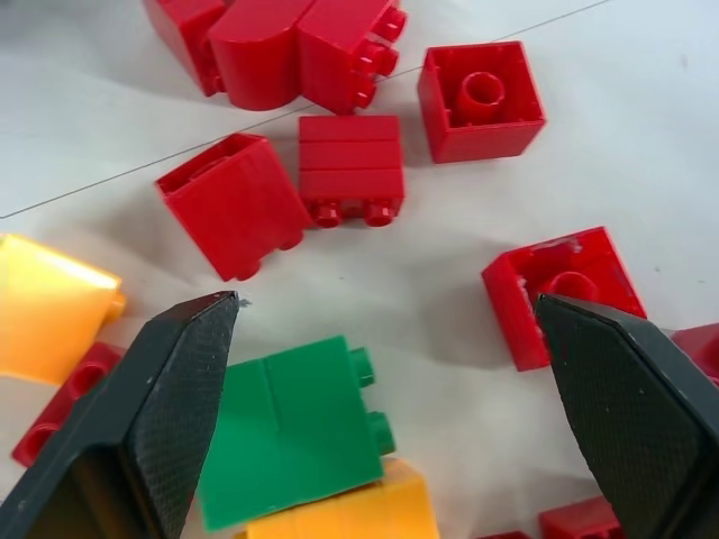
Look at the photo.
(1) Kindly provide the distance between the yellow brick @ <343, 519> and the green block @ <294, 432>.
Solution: 22 mm
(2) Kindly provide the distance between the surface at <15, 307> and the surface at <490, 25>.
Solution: 183 mm
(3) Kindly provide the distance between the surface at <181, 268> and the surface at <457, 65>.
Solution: 110 mm
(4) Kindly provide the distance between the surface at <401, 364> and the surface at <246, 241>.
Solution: 58 mm
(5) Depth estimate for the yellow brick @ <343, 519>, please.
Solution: 98 mm
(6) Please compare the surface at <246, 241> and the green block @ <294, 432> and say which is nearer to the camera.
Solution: The green block @ <294, 432>
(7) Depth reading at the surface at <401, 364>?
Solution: 132 mm
